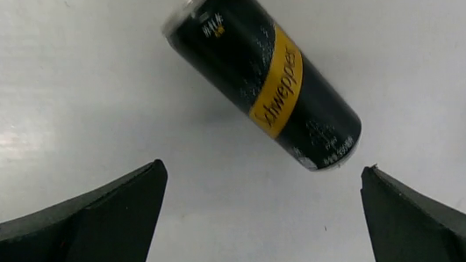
[request] Is the dark can seen at (221, 30) within a radius of 0.03 metres around the gripper fingertips? Reply YES or NO.
[reply] NO.
